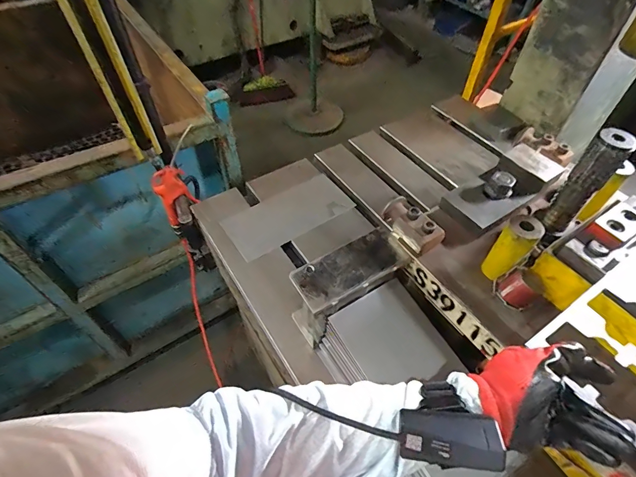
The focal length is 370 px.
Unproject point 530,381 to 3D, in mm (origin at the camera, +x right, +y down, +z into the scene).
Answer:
(174, 117, 301)

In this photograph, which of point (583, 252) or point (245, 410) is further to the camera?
point (583, 252)

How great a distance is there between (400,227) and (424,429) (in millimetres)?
316

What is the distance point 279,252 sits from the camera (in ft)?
2.31

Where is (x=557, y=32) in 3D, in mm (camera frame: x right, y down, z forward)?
(510, -437, 781)

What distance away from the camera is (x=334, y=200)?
78.5 centimetres

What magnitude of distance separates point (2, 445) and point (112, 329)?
1.28 m

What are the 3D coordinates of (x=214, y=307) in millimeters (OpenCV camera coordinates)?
(-449, 301, 1595)

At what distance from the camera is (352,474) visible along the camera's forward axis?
301 millimetres

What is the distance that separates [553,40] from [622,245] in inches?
23.31

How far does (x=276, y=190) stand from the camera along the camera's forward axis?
31.63 inches

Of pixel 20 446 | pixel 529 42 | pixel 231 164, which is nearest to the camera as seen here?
pixel 20 446

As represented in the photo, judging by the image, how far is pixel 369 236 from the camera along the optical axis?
0.55 meters

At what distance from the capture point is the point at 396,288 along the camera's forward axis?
1.732 ft

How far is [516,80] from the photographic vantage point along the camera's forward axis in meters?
0.90

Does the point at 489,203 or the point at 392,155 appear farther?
the point at 392,155

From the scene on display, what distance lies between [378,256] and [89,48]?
576 millimetres

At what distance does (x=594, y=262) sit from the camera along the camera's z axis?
41.8 cm

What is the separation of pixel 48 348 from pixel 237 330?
705 millimetres

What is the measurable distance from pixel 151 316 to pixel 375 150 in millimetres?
1048

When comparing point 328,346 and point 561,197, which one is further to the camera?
point 328,346

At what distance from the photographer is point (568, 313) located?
0.38 m

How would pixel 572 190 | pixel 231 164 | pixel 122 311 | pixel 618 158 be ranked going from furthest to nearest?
pixel 122 311
pixel 231 164
pixel 572 190
pixel 618 158
